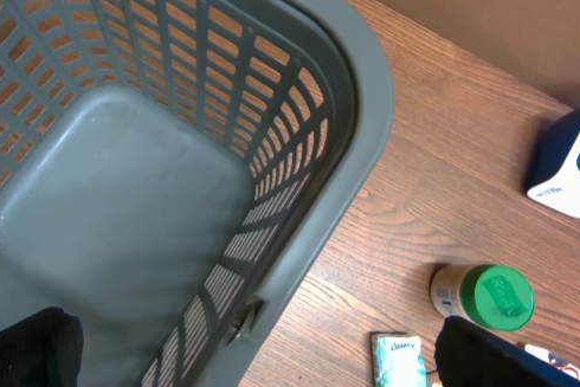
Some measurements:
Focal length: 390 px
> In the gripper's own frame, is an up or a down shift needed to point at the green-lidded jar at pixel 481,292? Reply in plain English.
In the gripper frame, the vertical direction toward the green-lidded jar at pixel 481,292 is down.
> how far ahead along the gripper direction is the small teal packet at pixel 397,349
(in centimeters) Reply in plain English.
Along the tool axis, the small teal packet at pixel 397,349 sits beyond the tool tip by 23.2 centimeters.
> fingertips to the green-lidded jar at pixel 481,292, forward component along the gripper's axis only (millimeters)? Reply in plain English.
The along-axis distance from the fingertips to the green-lidded jar at pixel 481,292 works out to 230 millimeters.
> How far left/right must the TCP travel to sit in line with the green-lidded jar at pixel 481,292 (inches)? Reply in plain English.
Measured left/right from the fingertips, the green-lidded jar at pixel 481,292 sits 9.0 inches to the right.
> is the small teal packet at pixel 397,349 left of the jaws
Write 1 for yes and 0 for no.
0
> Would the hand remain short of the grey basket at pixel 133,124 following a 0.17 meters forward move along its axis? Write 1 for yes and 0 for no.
1
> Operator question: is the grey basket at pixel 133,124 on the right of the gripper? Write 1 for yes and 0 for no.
0
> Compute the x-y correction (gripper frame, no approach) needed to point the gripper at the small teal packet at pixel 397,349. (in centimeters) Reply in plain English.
The in-plane displacement from the gripper axis to the small teal packet at pixel 397,349 amounts to 15.7 centimeters to the right and 26.5 centimeters down.
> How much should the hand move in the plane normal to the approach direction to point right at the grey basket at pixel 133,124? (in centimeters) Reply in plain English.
In gripper coordinates, pointing the fingers straight at the grey basket at pixel 133,124 calls for a shift of 13.8 centimeters to the left and 4.8 centimeters down.
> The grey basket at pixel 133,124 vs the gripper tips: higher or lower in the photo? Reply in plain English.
In the photo, the grey basket at pixel 133,124 appears higher than the gripper tips.
